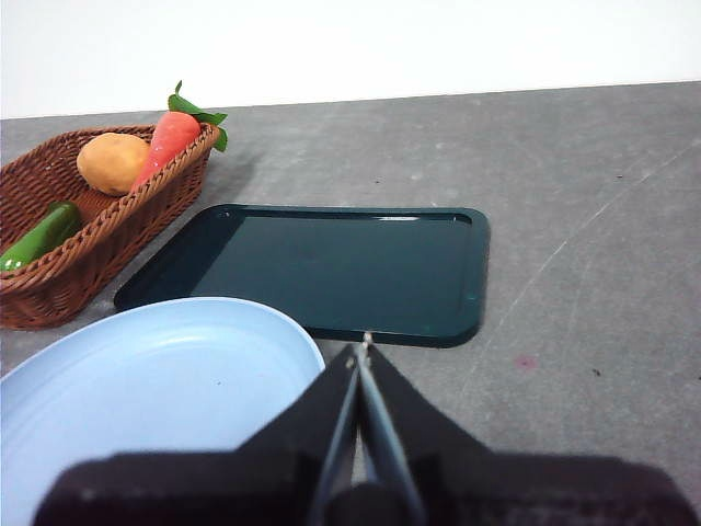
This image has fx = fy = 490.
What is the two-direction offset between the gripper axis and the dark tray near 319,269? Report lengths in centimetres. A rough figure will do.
left: 3 centimetres, down: 7 centimetres

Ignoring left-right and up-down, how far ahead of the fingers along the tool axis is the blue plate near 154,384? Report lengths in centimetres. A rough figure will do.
15 centimetres

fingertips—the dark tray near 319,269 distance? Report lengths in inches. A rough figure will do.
10 inches

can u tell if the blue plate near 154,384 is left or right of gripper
left

